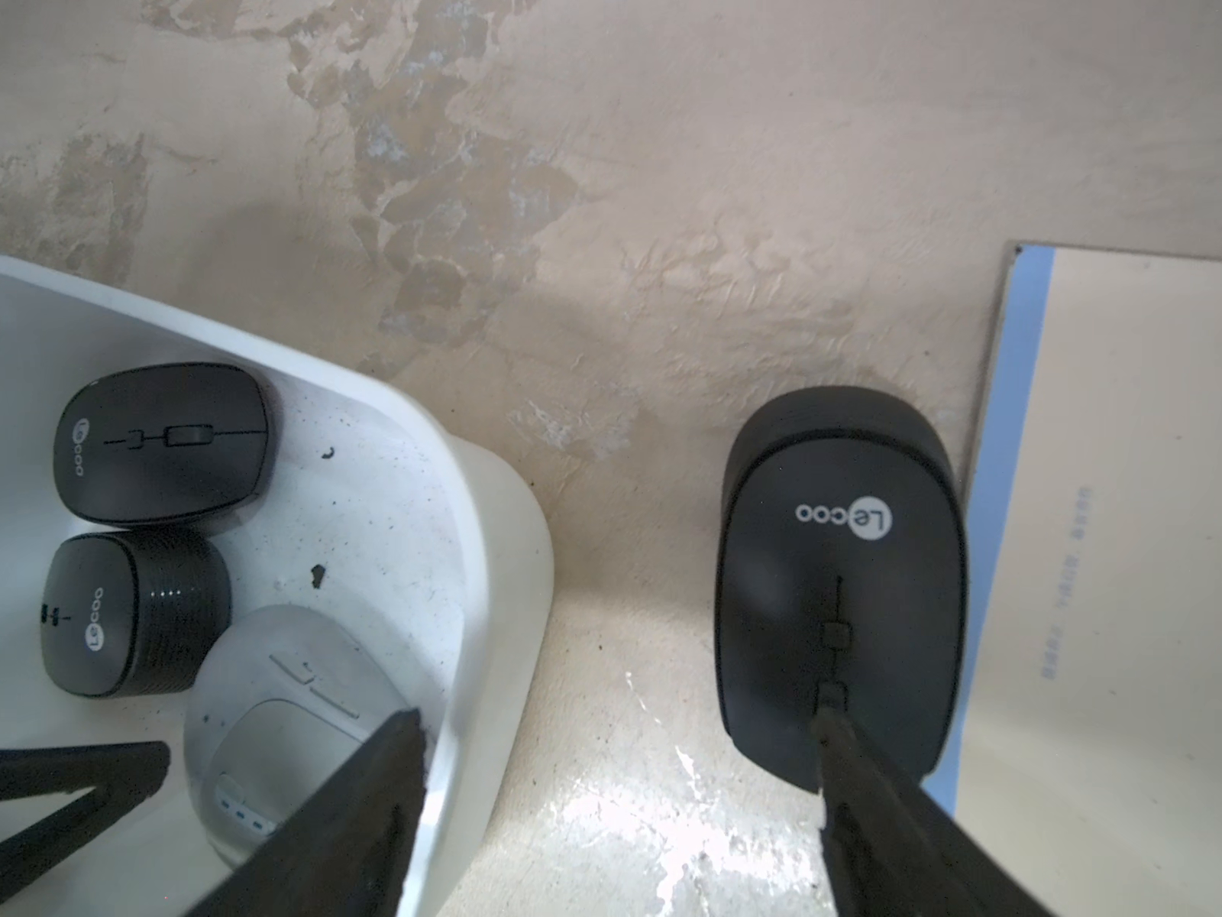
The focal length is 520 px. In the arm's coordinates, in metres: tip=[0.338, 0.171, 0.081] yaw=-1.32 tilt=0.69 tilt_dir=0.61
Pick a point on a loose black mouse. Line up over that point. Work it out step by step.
Loose black mouse: at (838, 556)
Where the gripper would land: (681, 669)
Gap right in the image ≈ 0.043 m
Gap up in the image ≈ 0.032 m
Image right, in the arm's axes = (cos(yaw), sin(yaw)) = (cos(-1.32), sin(-1.32)) = (0.248, -0.969)
Image up, in the arm's axes = (-sin(yaw), cos(yaw)) = (0.969, 0.248)
Move = gap right * image right + gap up * image up = 0.043 * (0.248, -0.969) + 0.032 * (0.969, 0.248) = (0.042, -0.034) m
Target = tip + move = (0.338, 0.171) + (0.042, -0.034) = (0.380, 0.137) m
Length of the move = sqrt(0.042^2 + (-0.034)^2) = 0.054 m
Already lined up (within 0.02 m)? 0.054 >= 0.02, so no
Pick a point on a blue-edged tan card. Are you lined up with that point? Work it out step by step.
Blue-edged tan card: at (1180, 556)
Where the gripper would land: (681, 669)
Gap right in the image ≈ 0.123 m
Gap up in the image ≈ 0.033 m
Image right, in the arm's axes = (cos(yaw), sin(yaw)) = (cos(-1.32), sin(-1.32)) = (0.248, -0.969)
Image up, in the arm's axes = (-sin(yaw), cos(yaw)) = (0.969, 0.248)
Move = gap right * image right + gap up * image up = 0.123 * (0.248, -0.969) + 0.033 * (0.969, 0.248) = (0.062, -0.111) m
Target = tip + move = (0.338, 0.171) + (0.062, -0.111) = (0.400, 0.060) m
Length of the move = sqrt(0.062^2 + (-0.111)^2) = 0.127 m
Lined up (within 0.02 m)? 0.127 >= 0.02, so no
